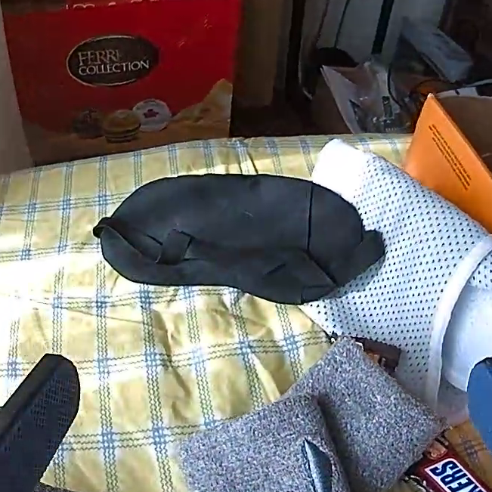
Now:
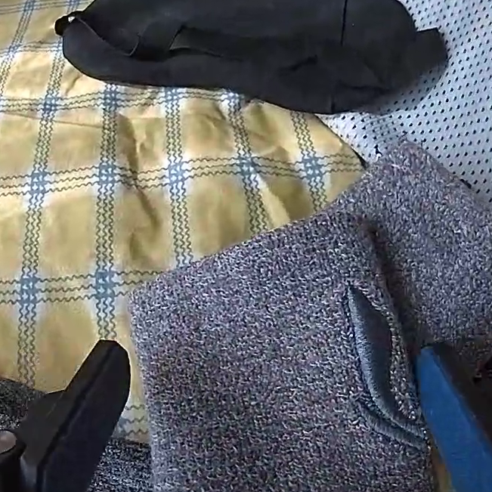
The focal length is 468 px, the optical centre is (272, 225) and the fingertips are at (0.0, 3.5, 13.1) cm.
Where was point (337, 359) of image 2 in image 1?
[300, 480]
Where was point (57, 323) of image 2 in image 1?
[130, 461]
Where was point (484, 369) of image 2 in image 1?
[407, 474]
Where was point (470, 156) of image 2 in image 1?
[402, 326]
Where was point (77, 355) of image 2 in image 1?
[146, 481]
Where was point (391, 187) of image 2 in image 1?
[334, 371]
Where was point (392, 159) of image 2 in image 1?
[336, 352]
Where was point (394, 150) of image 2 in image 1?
[343, 334]
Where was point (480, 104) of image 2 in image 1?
[406, 292]
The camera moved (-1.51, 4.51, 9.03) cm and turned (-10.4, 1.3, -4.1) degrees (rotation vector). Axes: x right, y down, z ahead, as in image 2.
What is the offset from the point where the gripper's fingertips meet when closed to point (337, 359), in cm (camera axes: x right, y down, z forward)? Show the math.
In image 1: (300, 480)
Lens distortion: noticeable, but triangulation still works here
With the camera's turn undone = (300, 480) rotated by (10.4, -1.3, 4.1) degrees = (274, 380)
Disparity in x = 274 − 337 = -63 px
Pixels from centre = 274 − 272 = 2 px
Depth = (focal length × move right − pixels from centre × move ahead) ÷ disparity = (468 × (-1.51) − 2 × 9.03) ÷ (-63) = (-706.68 − 18.06) ÷ (-63) = -724.74 ÷ (-63) = 11.5 cm
Right of the camera = (x − centre x) × depth ÷ focal length = (337 − 272) × 11.5 ÷ 468 = 1.6 cm
Down from the camera = (y − centre y) × depth ÷ focal length = (359 − 225) × 11.5 ÷ 468 = 3.3 cm
From the fingertips = (right, down, depth) − fingertips = (1.6, 3.3, 11.5) − (0.0, 3.5, 13.1) = (1.6, -0.2, -1.6) cm
Between the fingers? yes
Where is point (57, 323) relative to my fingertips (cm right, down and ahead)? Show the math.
In image 1: (130, 461)
Lens distortion: too large to triangulate
Estimated depth ≈ 14.2 cm
Right of the camera ≈ -7.2 cm
Down from the camera ≈ 3.3 cm
From the fingertips = (right, down, depth) − fingertips = (-7.2, 3.3, 14.2) − (0.0, 3.5, 13.1) = (-7.2, -0.2, 1.1) cm
Between the fingers? no
